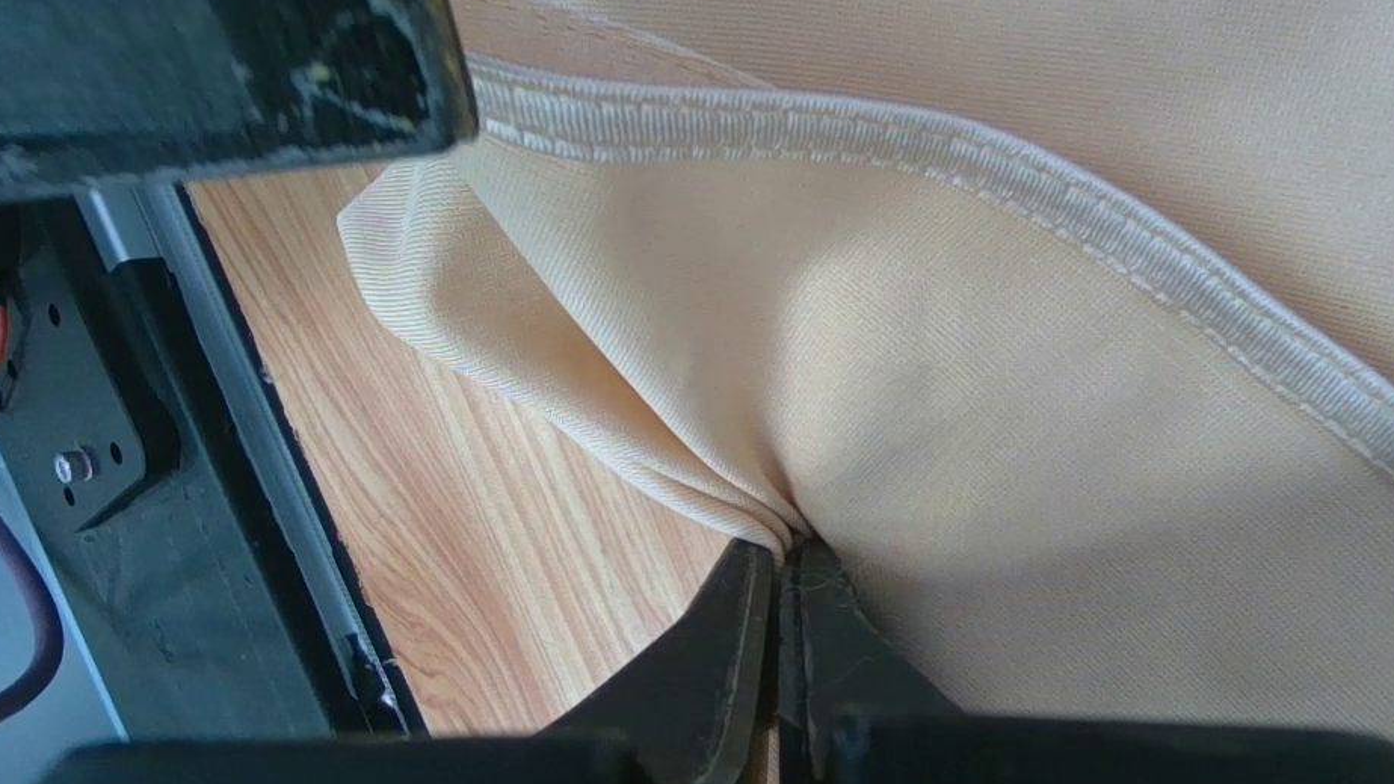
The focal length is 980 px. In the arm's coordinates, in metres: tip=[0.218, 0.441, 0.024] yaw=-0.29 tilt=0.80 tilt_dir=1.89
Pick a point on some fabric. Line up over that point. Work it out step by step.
Fabric: pixel (837, 301)
Where the gripper would land: (771, 555)
Offset right in the image ≈ 0.013 m
Offset up in the image ≈ 0.039 m
Image right, in the arm's axes = (cos(yaw), sin(yaw)) = (cos(-0.29), sin(-0.29)) = (0.958, -0.286)
Image up, in the arm's axes = (-sin(yaw), cos(yaw)) = (0.286, 0.958)
Move = offset right × image right + offset up × image up = 0.013 × (0.958, -0.286) + 0.039 × (0.286, 0.958) = (0.024, 0.034) m
Target = tip + move = (0.218, 0.441) + (0.024, 0.034) = (0.242, 0.475) m
Length of the move = √(0.024² + 0.034²) = 0.042 m
Lined up before moving (within 0.02 m)? 0.042 ≥ 0.02, so no
